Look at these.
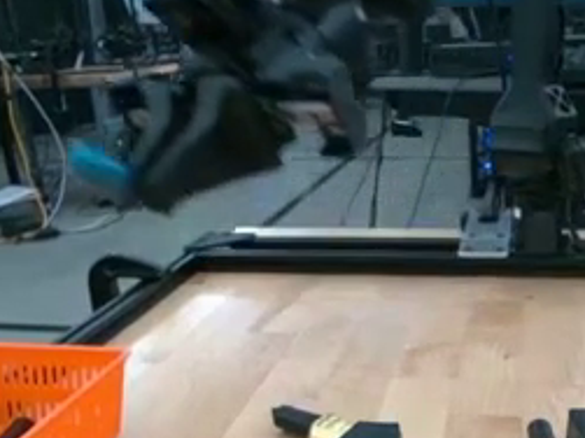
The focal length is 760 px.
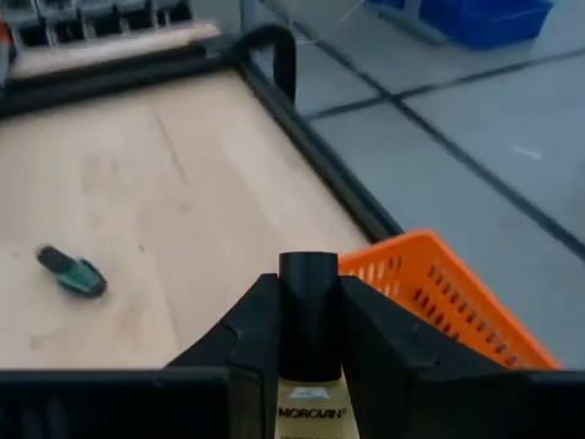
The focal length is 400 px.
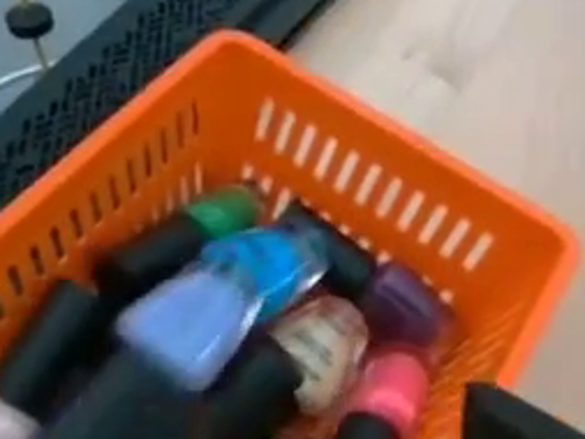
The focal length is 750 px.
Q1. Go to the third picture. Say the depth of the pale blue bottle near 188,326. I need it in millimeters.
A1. 166 millimeters

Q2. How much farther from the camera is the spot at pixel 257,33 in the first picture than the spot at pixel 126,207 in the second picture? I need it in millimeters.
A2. 91 millimeters

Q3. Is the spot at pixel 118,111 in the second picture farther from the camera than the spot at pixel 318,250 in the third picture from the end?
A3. no

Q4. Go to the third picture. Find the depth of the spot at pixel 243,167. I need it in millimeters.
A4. 216 millimeters

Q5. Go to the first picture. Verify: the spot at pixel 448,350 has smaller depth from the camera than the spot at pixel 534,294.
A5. yes

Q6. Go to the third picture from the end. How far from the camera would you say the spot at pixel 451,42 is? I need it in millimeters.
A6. 1299 millimeters

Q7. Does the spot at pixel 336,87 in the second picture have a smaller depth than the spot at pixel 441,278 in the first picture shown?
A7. no

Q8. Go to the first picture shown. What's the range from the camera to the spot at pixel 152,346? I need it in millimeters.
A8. 641 millimeters

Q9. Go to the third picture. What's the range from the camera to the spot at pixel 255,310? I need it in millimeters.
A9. 178 millimeters

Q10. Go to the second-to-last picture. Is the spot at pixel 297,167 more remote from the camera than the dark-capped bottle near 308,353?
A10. yes

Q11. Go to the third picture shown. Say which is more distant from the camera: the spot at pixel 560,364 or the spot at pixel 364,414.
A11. the spot at pixel 560,364

